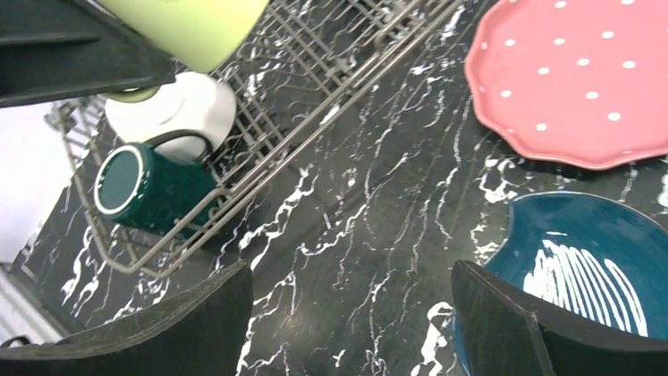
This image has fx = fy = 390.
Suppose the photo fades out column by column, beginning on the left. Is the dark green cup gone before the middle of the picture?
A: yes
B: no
A
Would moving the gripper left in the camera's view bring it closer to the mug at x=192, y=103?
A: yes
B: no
A
